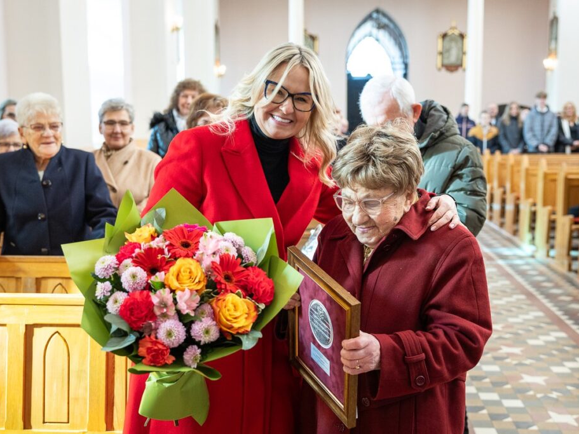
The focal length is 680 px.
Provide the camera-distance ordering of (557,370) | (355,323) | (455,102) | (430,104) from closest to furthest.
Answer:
(355,323) < (430,104) < (557,370) < (455,102)

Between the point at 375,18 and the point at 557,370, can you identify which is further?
the point at 375,18

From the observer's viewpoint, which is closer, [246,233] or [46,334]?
[246,233]

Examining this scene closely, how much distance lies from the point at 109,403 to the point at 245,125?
124cm

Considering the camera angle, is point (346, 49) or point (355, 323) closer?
point (355, 323)

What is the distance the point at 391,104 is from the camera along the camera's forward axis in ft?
9.25

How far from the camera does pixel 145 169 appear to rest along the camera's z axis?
4.29 m

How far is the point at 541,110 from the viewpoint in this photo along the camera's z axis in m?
13.3

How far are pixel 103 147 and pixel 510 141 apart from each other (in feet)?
38.1

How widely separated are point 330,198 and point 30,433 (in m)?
1.41

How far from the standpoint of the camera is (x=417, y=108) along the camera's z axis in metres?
2.90

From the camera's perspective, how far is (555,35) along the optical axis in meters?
19.6

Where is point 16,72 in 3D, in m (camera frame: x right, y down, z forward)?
(-2.45, -1.30, 6.18)

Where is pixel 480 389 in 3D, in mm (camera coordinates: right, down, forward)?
(1221, 1099, 4329)

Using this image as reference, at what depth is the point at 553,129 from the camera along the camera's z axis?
13.2 m

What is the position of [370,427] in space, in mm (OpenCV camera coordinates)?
(209, 546, 1762)

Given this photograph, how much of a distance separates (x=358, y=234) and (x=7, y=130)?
3.57 m

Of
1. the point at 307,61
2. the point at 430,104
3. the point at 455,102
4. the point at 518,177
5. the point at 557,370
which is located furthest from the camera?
the point at 455,102

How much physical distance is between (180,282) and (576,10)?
19.4 metres

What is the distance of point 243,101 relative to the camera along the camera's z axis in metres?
2.12

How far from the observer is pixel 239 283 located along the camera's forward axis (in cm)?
152

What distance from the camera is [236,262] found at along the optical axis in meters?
1.53

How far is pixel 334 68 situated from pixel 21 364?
20.0 m
